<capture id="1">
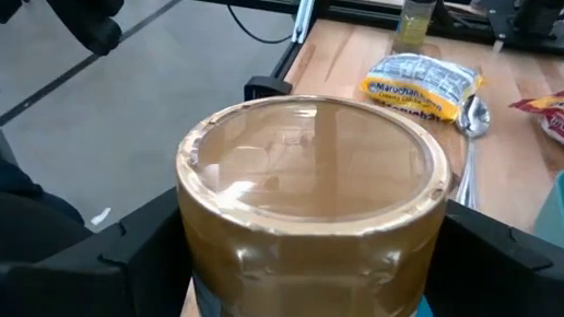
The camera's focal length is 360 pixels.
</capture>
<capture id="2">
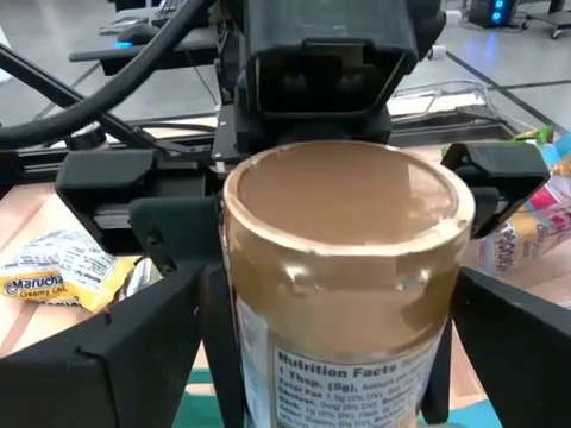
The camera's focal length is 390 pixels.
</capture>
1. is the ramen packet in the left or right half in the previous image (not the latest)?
Right.
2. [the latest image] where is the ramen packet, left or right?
Left.
